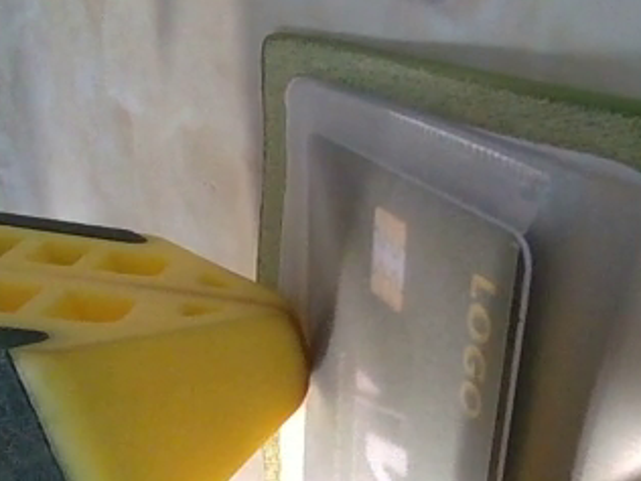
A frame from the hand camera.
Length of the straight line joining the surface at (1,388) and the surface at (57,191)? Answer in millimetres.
153 mm

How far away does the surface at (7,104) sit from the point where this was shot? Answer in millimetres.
269 mm

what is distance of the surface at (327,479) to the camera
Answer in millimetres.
131 mm

